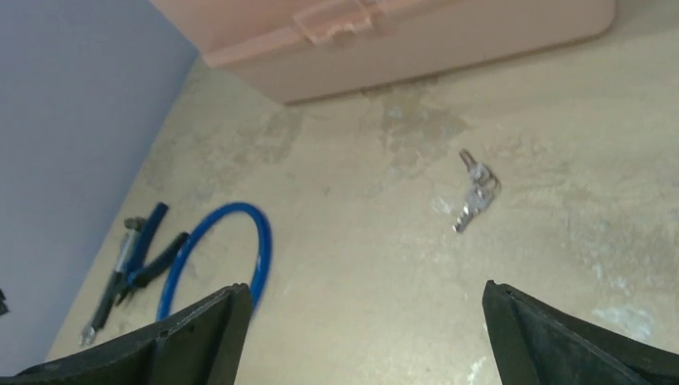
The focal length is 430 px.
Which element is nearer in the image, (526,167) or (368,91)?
(526,167)

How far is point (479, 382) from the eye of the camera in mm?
276

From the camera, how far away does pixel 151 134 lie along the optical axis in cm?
81.9

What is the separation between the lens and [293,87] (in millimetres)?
519

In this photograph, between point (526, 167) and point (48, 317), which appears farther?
point (48, 317)

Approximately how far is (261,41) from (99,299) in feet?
1.539

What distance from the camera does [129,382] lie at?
0.250ft

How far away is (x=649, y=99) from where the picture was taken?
11.33 inches

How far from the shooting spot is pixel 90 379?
0.066 m

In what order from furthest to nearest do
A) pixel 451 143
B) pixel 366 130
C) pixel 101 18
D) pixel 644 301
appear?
pixel 101 18, pixel 366 130, pixel 451 143, pixel 644 301

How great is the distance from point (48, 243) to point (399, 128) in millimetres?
605

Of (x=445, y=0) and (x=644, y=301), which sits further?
(x=445, y=0)

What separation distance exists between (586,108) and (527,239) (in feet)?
0.374

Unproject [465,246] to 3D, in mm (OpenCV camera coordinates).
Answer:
(99, 42, 327)

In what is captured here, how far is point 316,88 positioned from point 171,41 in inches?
19.26

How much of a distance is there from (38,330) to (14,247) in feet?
0.447

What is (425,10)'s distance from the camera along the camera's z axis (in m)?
0.339

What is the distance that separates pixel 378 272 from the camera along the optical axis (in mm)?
367

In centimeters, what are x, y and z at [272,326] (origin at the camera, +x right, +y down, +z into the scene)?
(-6.4, 13.0, 41.5)

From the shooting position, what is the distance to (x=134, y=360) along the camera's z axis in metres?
0.079

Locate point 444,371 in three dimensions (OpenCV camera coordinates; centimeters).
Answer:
(7.5, 12.7, 29.3)

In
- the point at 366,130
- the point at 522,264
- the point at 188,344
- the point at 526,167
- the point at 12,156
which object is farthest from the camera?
the point at 12,156

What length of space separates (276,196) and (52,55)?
1.606 ft
